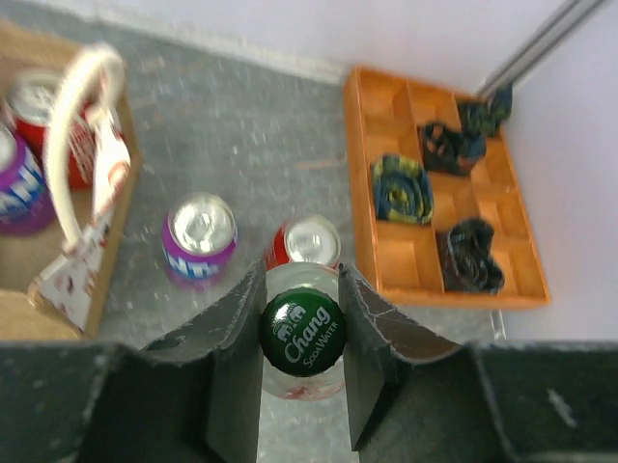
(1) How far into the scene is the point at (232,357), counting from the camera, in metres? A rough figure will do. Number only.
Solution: 0.03
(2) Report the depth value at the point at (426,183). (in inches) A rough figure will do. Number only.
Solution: 19
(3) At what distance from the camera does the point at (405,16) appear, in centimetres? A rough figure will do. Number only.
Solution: 51
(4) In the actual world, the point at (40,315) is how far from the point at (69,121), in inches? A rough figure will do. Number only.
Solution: 6
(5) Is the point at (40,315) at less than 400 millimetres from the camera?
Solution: Yes.
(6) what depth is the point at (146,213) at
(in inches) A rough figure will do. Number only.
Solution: 16
